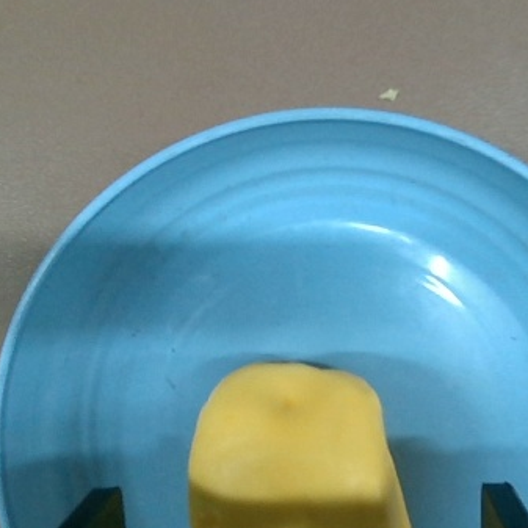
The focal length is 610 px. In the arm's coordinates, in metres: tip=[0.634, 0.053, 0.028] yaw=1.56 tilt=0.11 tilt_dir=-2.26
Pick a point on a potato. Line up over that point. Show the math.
Potato: at (303, 511)
Where the gripper would land: (303, 498)
Error right in the picture ~ 0.003 m
Error up in the picture ~ 0.004 m
Picture right, in the arm's axes = (cos(yaw), sin(yaw)) = (cos(1.56), sin(1.56)) = (0.011, 1.000)
Picture up, in the arm's axes = (-sin(yaw), cos(yaw)) = (-1.000, 0.011)
Move = error right * picture right + error up * picture up = 0.003 * (0.011, 1.000) + 0.004 * (-1.000, 0.011) = (-0.004, 0.003) m
New position = tip + move = (0.634, 0.053) + (-0.004, 0.003) = (0.630, 0.056) m
Length of the move = sqrt((-0.004)**2 + 0.003**2) = 0.005 m
Already lined up (within 0.02 m)? 0.005 < 0.02, so yes
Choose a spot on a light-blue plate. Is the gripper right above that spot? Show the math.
Light-blue plate: at (497, 278)
Where the gripper would land: (303, 498)
Error right in the picture ~ 0.056 m
Error up in the picture ~ 0.058 m
Picture right, in the arm's axes = (cos(yaw), sin(yaw)) = (cos(1.56), sin(1.56)) = (0.011, 1.000)
Picture up, in the arm's axes = (-sin(yaw), cos(yaw)) = (-1.000, 0.011)
Move = error right * picture right + error up * picture up = 0.056 * (0.011, 1.000) + 0.058 * (-1.000, 0.011) = (-0.057, 0.057) m
New position = tip + move = (0.634, 0.053) + (-0.057, 0.057) = (0.577, 0.110) m
Length of the move = sqrt((-0.057)**2 + 0.057**2) = 0.081 m
Lined up (within 0.02 m)? 0.081 >= 0.02, so no
